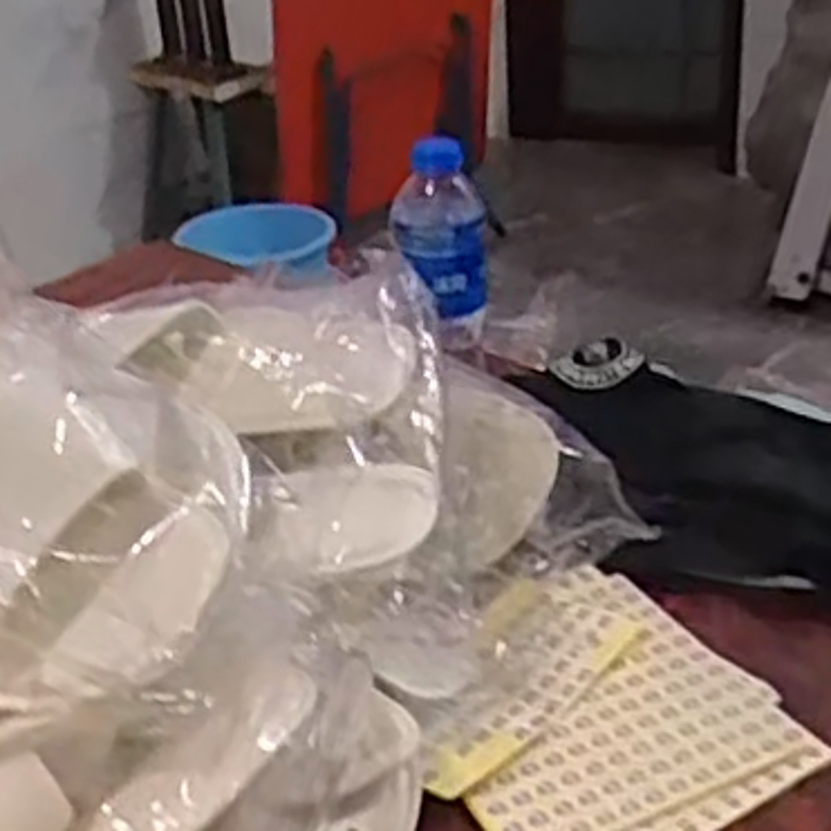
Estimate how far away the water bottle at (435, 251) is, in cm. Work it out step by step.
Opposite edges: (439, 135), (447, 344)
Real size ≈ 14.0 cm
Size in the image = √((447 - 439)² + (344 - 135)²) = 209 px
Focal length ≈ 1290 px
Distance = focal length × real size / size in the image = 1290 × 14.0 / 209 = 86.4 cm
